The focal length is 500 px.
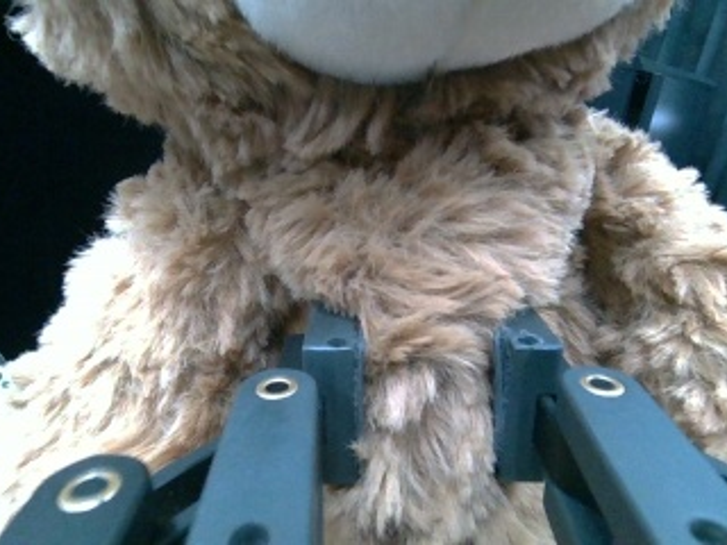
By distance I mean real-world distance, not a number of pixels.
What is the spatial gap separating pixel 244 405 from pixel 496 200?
0.053m

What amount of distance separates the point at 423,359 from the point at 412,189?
29mm

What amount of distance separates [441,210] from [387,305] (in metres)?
0.019

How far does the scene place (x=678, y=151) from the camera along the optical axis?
5.450ft

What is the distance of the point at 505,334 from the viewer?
3.10 inches

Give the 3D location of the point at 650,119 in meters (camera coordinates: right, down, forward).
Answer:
(0.837, -0.446, 1.412)

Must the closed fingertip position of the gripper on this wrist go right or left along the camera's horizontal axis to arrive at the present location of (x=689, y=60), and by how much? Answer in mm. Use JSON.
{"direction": "right", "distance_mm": 1103}

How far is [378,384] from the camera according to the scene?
0.080 meters

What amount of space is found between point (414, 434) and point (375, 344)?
1.6 cm

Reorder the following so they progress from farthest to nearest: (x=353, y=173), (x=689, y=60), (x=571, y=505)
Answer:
(x=689, y=60) > (x=353, y=173) > (x=571, y=505)

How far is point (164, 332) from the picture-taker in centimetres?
8.8

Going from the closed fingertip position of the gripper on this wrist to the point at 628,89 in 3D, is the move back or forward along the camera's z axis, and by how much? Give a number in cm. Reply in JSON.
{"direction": "forward", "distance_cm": 129.6}

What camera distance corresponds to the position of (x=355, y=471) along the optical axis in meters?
0.078

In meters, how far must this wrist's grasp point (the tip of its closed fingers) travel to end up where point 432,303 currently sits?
0.031

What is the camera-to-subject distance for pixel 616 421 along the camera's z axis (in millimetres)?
61

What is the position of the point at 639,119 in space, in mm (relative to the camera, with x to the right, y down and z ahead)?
(807, -448, 1419)

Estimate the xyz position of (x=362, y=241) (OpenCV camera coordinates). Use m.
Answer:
(0.000, -0.005, 0.085)

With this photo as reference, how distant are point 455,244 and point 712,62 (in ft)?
6.885

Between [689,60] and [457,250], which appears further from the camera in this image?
[689,60]

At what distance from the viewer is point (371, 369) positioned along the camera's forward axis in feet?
0.263

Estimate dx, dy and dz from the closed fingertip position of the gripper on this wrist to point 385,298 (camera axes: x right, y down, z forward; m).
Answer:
(-0.007, -0.002, -0.030)

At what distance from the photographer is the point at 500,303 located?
8.2cm

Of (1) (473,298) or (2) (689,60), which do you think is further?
(2) (689,60)

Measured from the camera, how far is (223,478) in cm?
5.4

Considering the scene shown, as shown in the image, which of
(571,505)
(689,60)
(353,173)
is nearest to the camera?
(571,505)

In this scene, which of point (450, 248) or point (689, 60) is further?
point (689, 60)

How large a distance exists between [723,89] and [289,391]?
2149mm
